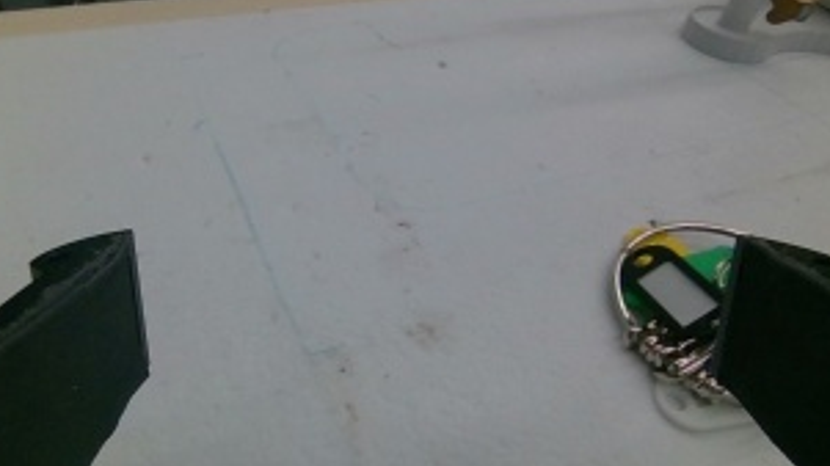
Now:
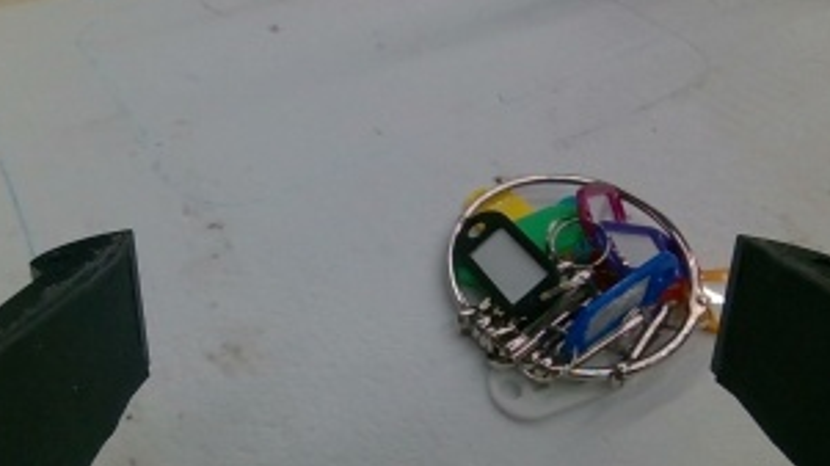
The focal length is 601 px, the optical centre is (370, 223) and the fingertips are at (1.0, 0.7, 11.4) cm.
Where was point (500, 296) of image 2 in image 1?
[669, 319]
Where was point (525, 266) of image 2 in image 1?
[696, 295]
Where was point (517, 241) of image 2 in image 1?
[686, 274]
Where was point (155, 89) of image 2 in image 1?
[343, 103]
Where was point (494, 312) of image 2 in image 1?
[662, 333]
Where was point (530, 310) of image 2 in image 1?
[701, 334]
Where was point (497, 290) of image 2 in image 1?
[667, 314]
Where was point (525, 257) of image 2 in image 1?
[695, 288]
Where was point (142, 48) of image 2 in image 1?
[328, 66]
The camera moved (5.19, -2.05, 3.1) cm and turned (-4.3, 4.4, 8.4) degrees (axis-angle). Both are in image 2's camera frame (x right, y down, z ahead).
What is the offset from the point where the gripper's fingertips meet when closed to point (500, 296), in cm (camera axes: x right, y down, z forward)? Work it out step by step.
Match in image 1: (669, 319)
Lens distortion: small
Corrected for the turn = (669, 319) rotated by (4.3, -4.4, -8.4) degrees = (619, 231)
Shift in x = 619 - 500 = 119 px
Pixels from centre = 619 - 370 = 249 px
Depth = (focal length × move right - pixels from centre × move ahead) / shift = (601 × 5.19 - 249 × 3.1) / 119 = (3119.19 - 771.9) / 119 = 2347.29 / 119 = 19.7 cm
Right of the camera = (x - centre x) × depth / focal length = (500 - 370) × 19.7 / 601 = 4.3 cm
Down from the camera = (y - centre y) × depth / focal length = (296 - 223) × 19.7 / 601 = 2.4 cm
Offset = (right, down, depth) - fingertips = (4.3, 2.4, 19.7) - (1.0, 0.7, 11.4) = (3.3, 1.7, 8.3) cm
Between the fingers? no
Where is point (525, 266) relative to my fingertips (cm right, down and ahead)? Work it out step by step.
Match in image 1: (696, 295)
Lens distortion: small
Corrected for the turn = (696, 295) rotated by (4.3, -4.4, -8.4) degrees = (641, 205)
Shift in x = 641 - 525 = 116 px
Pixels from centre = 641 - 370 = 271 px
Depth = (focal length × move right - pixels from centre × move ahead) / shift = (601 × 5.19 - 271 × 3.1) / 116 = (3119.19 - 840.1) / 116 = 2279.09 / 116 = 19.6 cm
Right of the camera = (x - centre x) × depth / focal length = (525 - 370) × 19.6 / 601 = 5.1 cm
Down from the camera = (y - centre y) × depth / focal length = (266 - 223) × 19.6 / 601 = 1.4 cm
Offset = (right, down, depth) - fingertips = (5.1, 1.4, 19.6) - (1.0, 0.7, 11.4) = (4.1, 0.7, 8.2) cm
Between the fingers? no
